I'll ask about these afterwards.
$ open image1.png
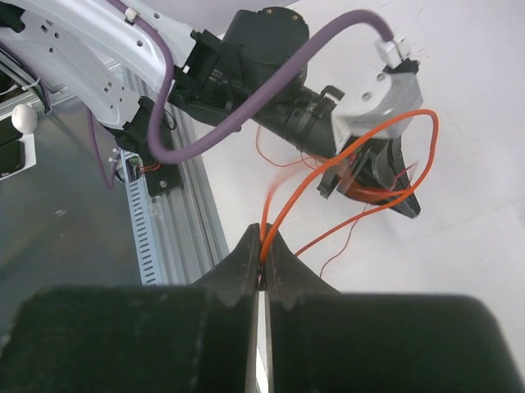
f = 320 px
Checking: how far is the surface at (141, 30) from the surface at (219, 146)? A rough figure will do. around 35 cm
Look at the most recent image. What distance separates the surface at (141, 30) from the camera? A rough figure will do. around 30 cm
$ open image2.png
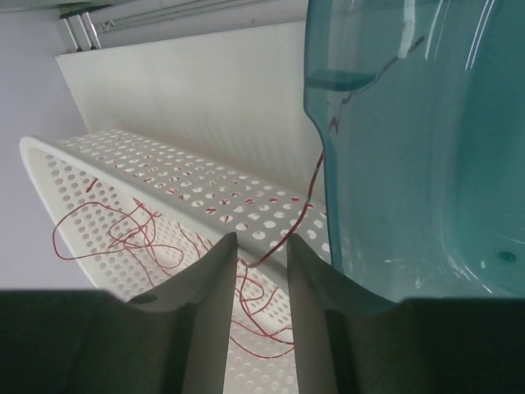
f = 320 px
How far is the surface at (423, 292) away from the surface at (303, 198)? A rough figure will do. around 10 cm
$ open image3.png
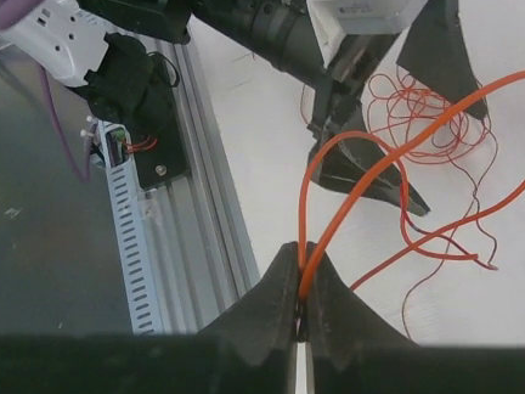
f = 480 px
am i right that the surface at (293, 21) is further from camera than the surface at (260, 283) yes
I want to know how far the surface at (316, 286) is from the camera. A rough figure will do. around 11 cm
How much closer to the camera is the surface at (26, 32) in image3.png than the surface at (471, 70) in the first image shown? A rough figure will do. 13 cm
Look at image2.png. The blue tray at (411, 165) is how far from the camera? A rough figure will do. around 17 cm
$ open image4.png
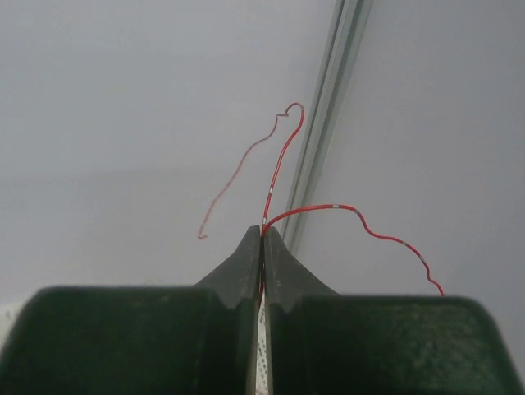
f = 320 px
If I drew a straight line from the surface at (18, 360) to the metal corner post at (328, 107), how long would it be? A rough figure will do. around 44 cm
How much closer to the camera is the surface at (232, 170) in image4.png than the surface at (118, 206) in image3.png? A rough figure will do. 16 cm
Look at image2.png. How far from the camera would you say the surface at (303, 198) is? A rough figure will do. around 20 cm
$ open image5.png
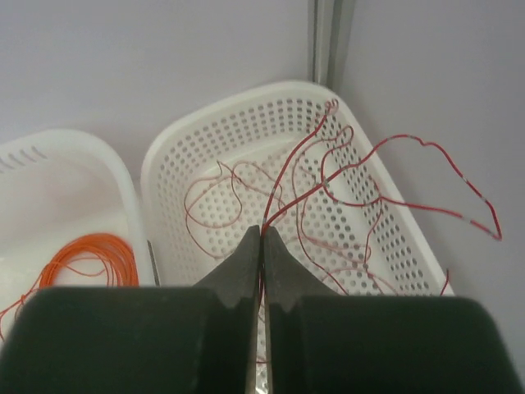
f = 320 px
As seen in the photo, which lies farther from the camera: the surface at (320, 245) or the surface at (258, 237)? the surface at (320, 245)
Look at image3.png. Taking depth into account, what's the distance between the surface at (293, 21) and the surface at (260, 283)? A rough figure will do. around 22 cm
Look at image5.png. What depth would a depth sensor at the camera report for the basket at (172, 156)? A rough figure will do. around 38 cm
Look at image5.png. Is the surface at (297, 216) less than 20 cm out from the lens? no
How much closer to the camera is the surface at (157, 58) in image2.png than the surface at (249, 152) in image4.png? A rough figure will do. 22 cm
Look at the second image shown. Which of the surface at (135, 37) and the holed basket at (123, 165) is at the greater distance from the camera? the surface at (135, 37)
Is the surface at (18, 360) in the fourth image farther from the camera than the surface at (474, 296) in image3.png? no
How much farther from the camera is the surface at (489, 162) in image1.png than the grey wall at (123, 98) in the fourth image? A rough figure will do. 15 cm
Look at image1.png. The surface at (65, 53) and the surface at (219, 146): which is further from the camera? the surface at (219, 146)
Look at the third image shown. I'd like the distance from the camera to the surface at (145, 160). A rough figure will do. around 64 cm
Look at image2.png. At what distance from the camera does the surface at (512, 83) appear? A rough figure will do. around 14 cm
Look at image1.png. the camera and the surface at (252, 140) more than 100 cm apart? no
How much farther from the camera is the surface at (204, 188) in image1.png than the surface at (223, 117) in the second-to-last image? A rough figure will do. 18 cm
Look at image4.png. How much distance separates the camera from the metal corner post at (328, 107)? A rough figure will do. around 43 cm
